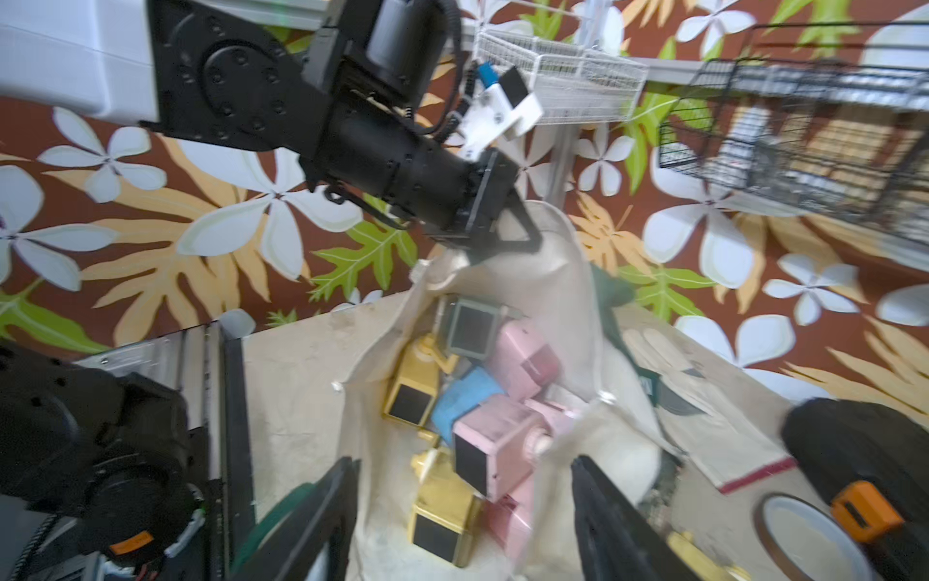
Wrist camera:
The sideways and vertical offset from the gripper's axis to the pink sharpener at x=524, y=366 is 6.7 cm right and 14.7 cm down.
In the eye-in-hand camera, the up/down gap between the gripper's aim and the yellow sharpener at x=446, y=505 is 20.3 cm down.
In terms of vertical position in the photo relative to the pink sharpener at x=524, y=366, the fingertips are further down.
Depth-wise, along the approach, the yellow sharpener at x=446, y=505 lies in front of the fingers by 11.8 cm.
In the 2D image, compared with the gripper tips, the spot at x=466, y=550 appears lower.
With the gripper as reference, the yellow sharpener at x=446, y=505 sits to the left.
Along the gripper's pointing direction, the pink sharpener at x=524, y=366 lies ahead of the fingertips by 23.0 cm.
